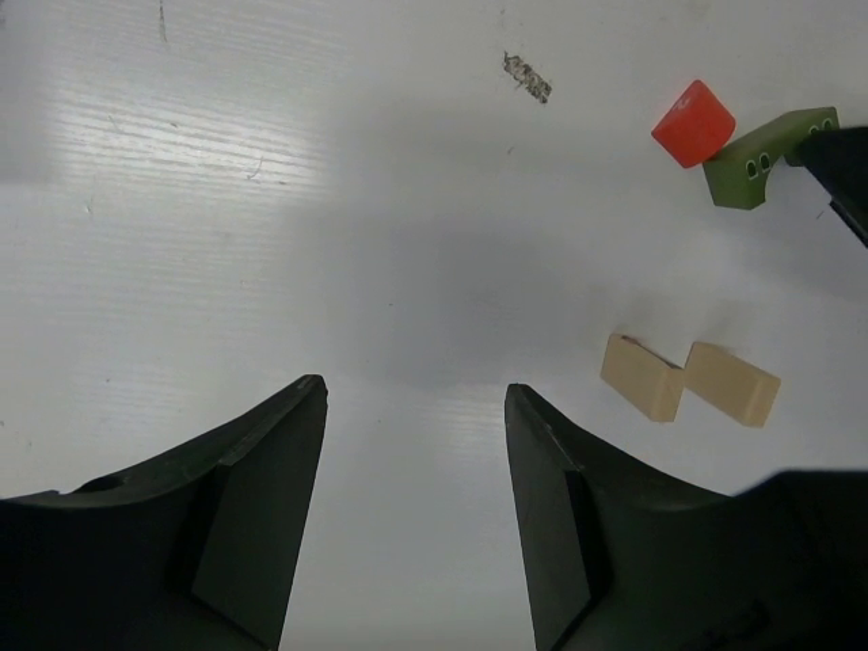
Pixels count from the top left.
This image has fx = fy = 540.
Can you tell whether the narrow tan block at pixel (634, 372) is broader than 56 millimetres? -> No.
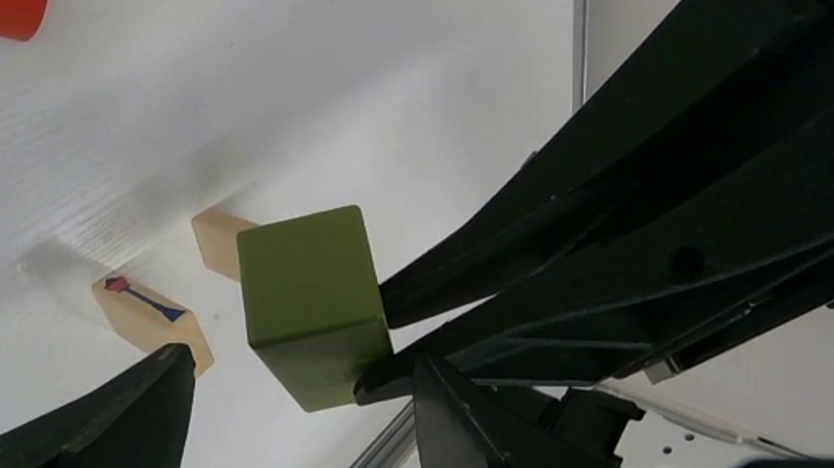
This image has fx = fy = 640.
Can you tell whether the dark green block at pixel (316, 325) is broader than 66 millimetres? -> No.
